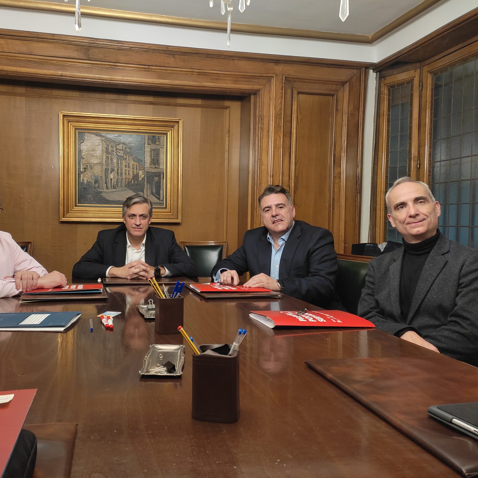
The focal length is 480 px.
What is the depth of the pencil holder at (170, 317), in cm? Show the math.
Endpoints: (169, 298), (169, 334)
Actual size: about 10.2 cm
Apparent size = 334 - 298 = 36 px
Depth = focal length * actual size / apparent size = 480 * 10.2 / 36 = 136.0 cm
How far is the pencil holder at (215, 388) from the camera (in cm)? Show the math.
Endpoints: (215, 344), (215, 422)
Actual size: about 12.6 cm
Apparent size = 422 - 344 = 78 px
Depth = focal length * actual size / apparent size = 480 * 12.6 / 78 = 77.5 cm
